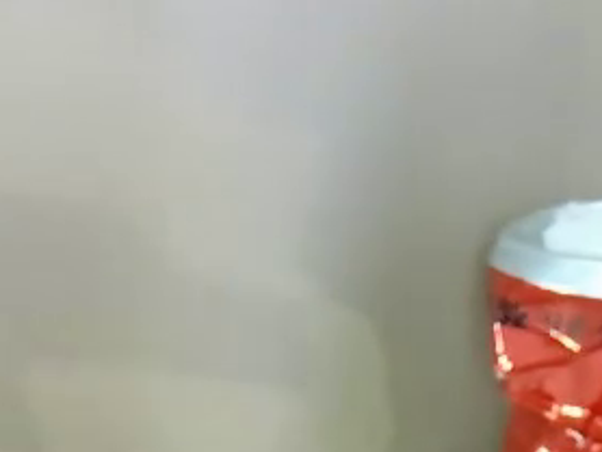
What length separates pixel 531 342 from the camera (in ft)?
0.480

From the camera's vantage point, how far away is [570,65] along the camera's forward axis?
0.183m

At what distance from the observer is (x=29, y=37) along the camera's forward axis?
7.14 inches

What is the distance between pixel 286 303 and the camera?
0.192 m

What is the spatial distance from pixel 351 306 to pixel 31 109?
93mm

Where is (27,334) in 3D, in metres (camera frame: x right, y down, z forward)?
(-0.071, 0.025, 0.192)

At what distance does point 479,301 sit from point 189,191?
0.076m

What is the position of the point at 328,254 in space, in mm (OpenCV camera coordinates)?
(6, 7, 190)

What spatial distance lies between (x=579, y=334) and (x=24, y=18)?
14.6cm

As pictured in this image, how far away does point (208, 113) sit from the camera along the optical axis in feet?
0.606

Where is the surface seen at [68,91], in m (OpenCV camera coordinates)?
(-0.056, -0.033, 0.184)

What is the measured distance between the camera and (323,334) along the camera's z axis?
0.632 feet

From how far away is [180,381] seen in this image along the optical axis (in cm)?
19.4

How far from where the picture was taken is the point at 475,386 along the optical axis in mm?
195

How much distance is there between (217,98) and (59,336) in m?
0.070

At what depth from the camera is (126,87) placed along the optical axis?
0.184m
